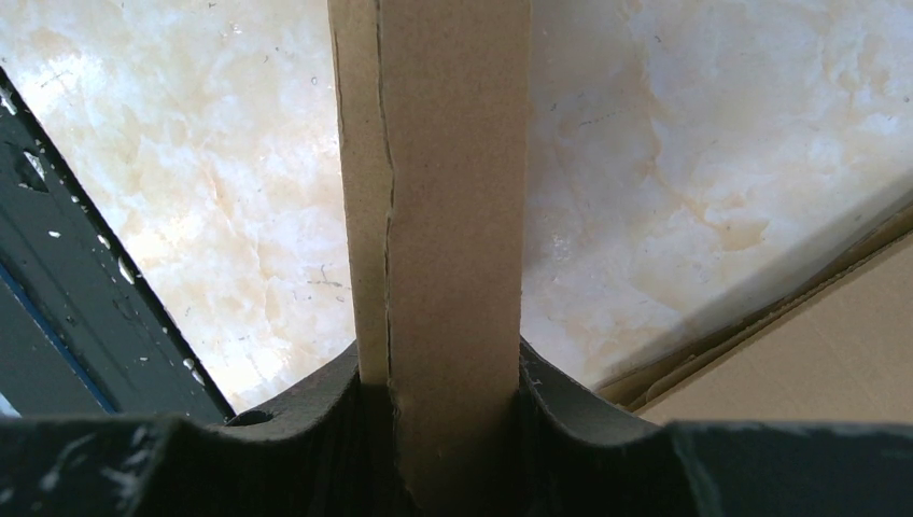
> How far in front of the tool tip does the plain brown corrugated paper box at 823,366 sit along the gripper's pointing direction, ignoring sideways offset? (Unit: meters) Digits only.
0.006
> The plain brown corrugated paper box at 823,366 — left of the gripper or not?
no
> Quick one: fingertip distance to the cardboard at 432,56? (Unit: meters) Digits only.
0.094
